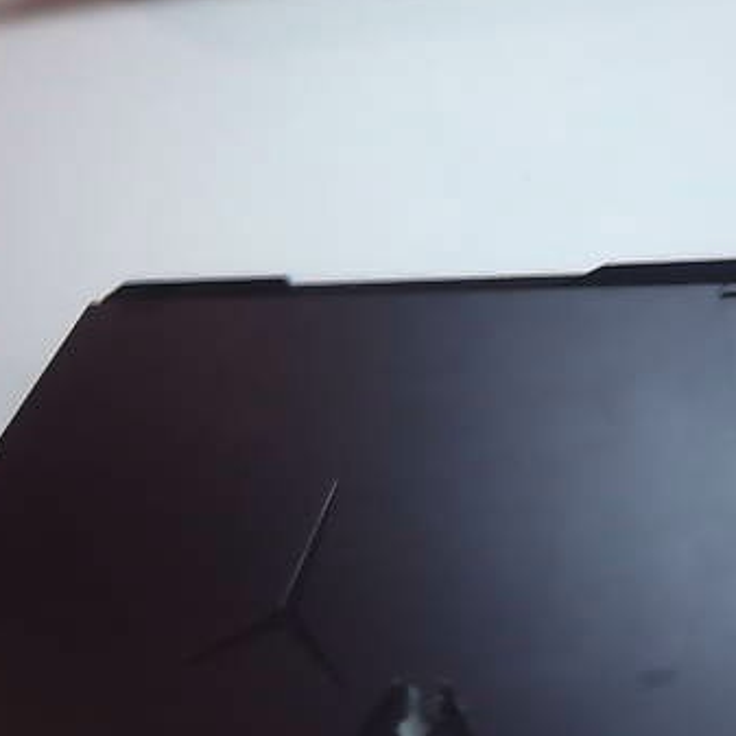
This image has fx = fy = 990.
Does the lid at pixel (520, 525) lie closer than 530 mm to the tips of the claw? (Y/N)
Y.
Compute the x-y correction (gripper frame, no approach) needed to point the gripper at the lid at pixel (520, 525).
9 mm right, then 158 mm down.
